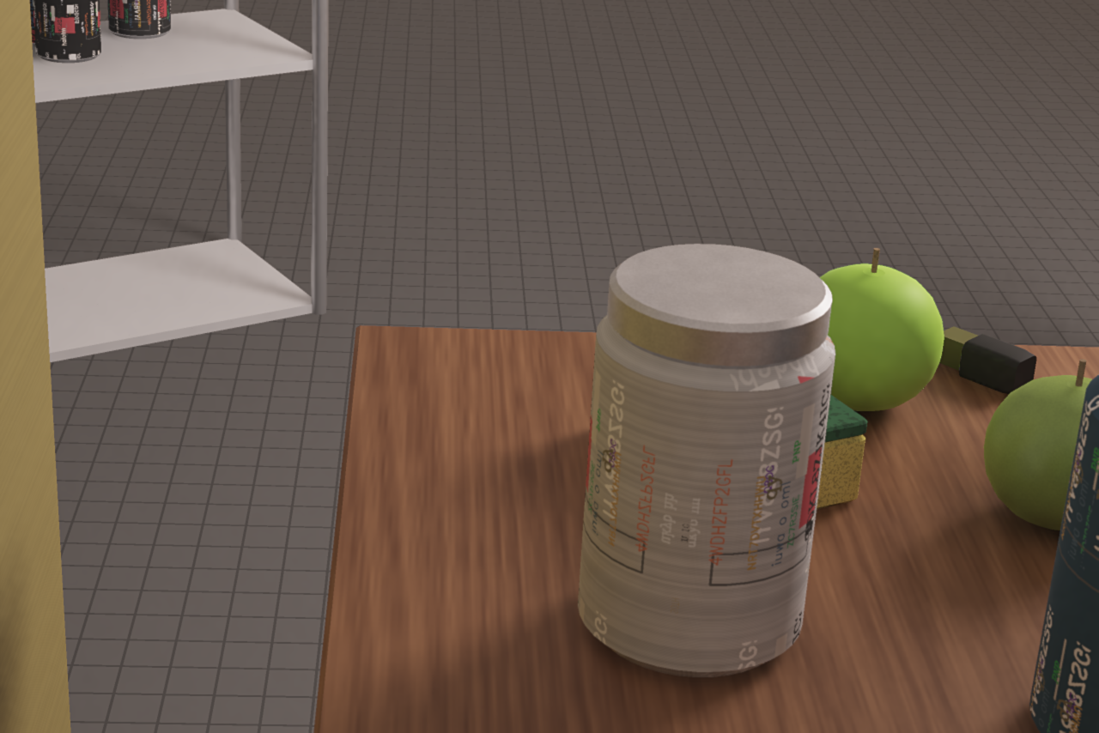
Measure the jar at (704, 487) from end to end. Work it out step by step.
Physical size ≈ 14.0 cm
Endpoints: (690, 676), (723, 244)
Size in the image = √((723 - 690)² + (676 - 244)²) = 433 px
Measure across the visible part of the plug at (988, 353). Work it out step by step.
Physical size ≈ 2.0 cm
Endpoints: (978, 383), (994, 338)
Size in the image = √((994 - 978)² + (383 - 338)²) = 48 px
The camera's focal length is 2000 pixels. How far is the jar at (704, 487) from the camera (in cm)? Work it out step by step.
Depth = focal length · physical size / size in the image = 2000 · 14.0 / 433 = 64.7 cm
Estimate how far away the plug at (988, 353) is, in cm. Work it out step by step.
Depth = focal length · physical size / size in the image = 2000 · 2.0 / 48 = 83.3 cm
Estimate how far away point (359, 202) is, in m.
2.859
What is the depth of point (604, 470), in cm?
63.2
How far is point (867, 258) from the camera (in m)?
2.760
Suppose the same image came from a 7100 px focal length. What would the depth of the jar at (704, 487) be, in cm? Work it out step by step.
Depth = focal length · physical size / size in the image = 7100 · 14.0 / 433 = 229.6 cm
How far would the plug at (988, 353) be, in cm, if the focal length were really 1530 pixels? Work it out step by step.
Depth = focal length · physical size / size in the image = 1530 · 2.0 / 48 = 63.8 cm
